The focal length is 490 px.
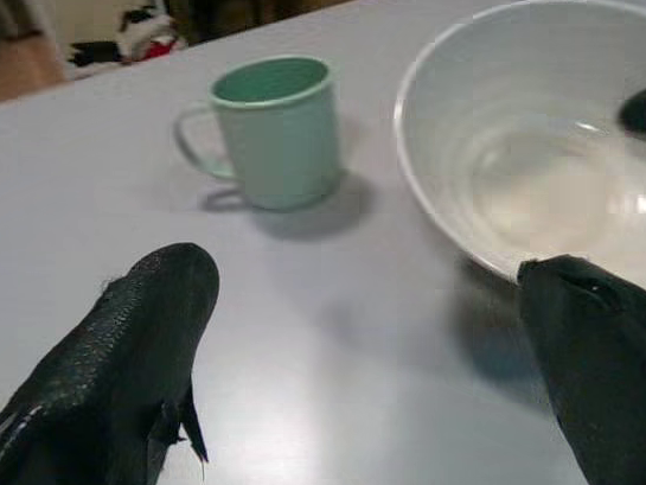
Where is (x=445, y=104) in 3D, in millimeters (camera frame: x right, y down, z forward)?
(60, -67, 235)

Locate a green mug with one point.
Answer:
[273,127]

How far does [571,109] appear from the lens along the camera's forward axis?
248mm

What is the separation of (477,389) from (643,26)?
0.587 feet

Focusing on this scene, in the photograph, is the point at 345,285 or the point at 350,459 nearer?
the point at 350,459

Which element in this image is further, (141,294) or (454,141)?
(454,141)

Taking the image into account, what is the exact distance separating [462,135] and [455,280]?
0.07 meters

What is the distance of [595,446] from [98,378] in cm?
7.3

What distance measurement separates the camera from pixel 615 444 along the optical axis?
7.1cm

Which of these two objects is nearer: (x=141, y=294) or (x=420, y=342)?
(x=141, y=294)

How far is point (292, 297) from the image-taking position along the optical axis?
0.26 meters

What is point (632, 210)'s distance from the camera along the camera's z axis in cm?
22.8

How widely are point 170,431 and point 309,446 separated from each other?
13.6 cm

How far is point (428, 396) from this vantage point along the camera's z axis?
211 millimetres

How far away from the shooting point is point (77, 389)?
59mm

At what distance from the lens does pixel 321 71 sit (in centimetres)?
31.2

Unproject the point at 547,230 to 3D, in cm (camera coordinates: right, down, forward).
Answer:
(10.9, -0.6, 23.5)

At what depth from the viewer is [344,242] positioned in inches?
11.49
